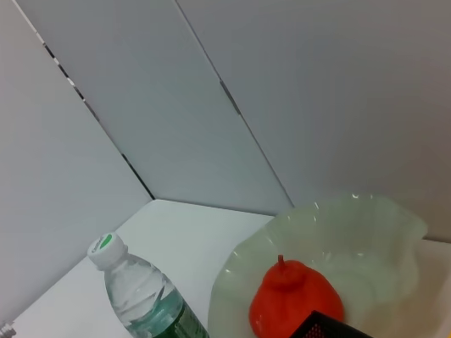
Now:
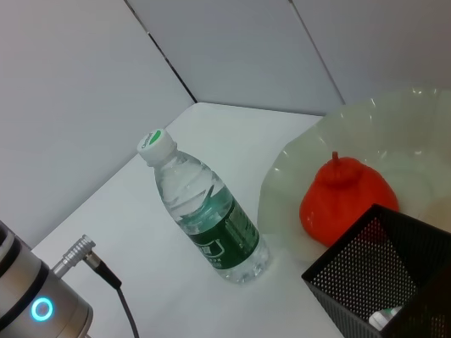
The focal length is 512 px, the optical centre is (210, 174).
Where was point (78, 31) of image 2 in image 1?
[38, 132]
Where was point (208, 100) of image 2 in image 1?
[166, 197]
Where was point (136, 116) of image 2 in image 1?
[93, 213]
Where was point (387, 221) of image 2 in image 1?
[327, 328]
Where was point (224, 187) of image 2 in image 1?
[174, 290]
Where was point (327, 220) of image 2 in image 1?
[275, 324]
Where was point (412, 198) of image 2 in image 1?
[356, 300]
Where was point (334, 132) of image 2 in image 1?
[282, 234]
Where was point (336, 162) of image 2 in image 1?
[281, 265]
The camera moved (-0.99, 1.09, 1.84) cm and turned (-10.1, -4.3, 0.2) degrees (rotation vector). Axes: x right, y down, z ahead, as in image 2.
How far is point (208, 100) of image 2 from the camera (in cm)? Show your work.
Match in image 1: (166, 197)
Lens distortion: small
With the camera's turn undone = (166, 197) rotated by (10.1, 4.3, -0.2) degrees = (204, 106)
Shift in y = 106 - 100 = 6 px, too small to triangulate
Depth by eye ≈ 93.4 cm
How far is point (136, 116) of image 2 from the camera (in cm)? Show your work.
Match in image 1: (93, 213)
Lens distortion: small
With the camera's turn undone = (93, 213) rotated by (10.1, 4.3, -0.2) degrees = (133, 123)
Shift in y = 123 - 116 = 7 px, too small to triangulate
Depth by eye ≈ 93.5 cm
